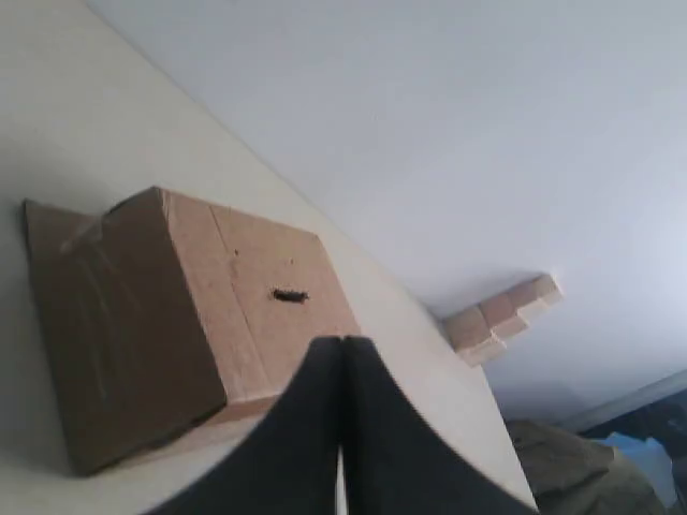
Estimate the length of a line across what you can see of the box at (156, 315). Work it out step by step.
Real span: about 21.1 cm
Edge pixels: (45, 340), (335, 276)
Span in pixels = sqrt((335 - 45)^2 + (340 - 276)^2) = 297 px
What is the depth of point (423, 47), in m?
0.651
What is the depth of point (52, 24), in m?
0.498
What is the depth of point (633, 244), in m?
0.991
